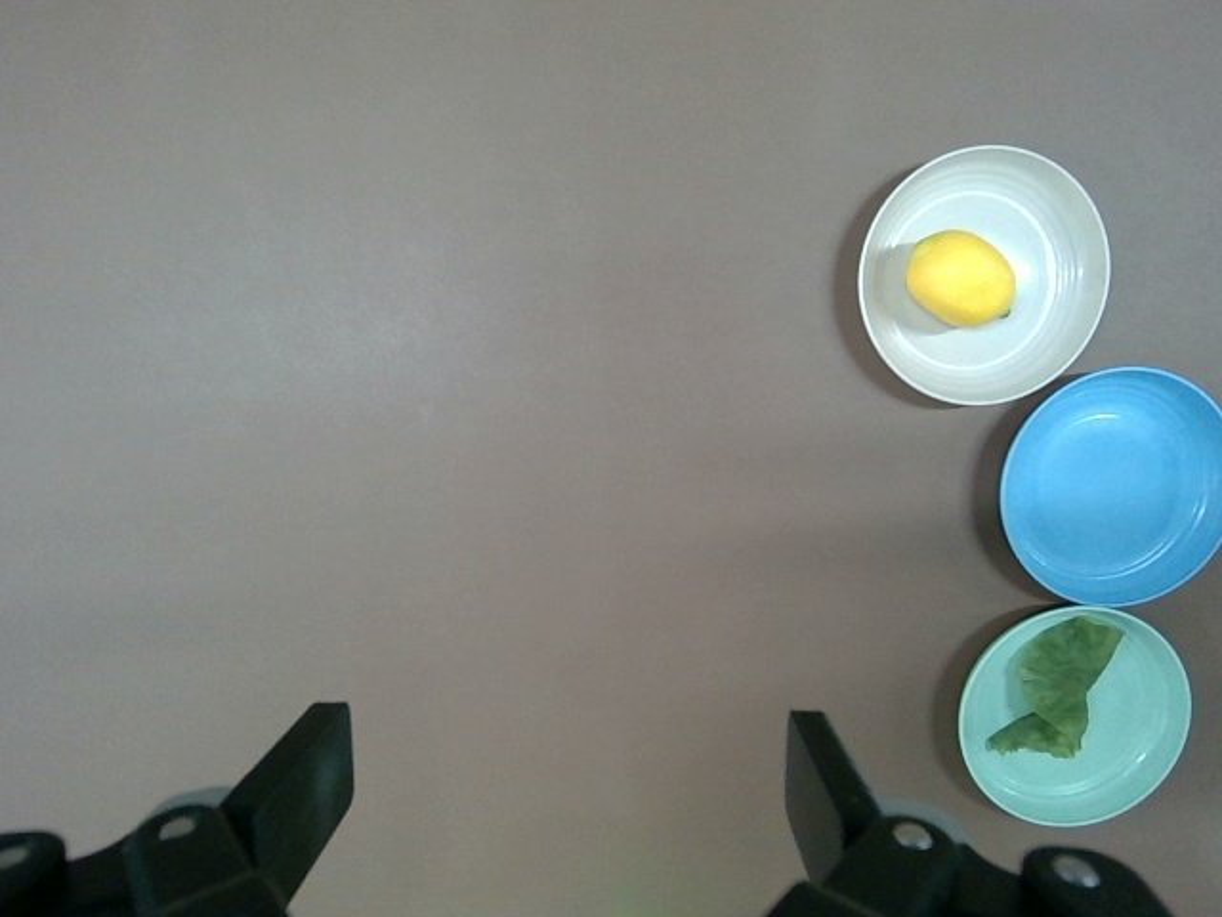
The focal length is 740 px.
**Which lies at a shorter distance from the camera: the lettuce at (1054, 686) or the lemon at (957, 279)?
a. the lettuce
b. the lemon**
b.

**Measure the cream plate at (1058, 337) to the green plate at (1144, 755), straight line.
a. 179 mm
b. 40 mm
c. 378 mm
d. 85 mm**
c.

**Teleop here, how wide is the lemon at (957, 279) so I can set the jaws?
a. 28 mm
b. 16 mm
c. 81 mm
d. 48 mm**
c.

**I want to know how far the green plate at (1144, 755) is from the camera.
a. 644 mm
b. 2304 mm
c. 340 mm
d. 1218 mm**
a.

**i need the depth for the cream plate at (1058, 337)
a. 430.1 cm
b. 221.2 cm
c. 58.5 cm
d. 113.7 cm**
c.

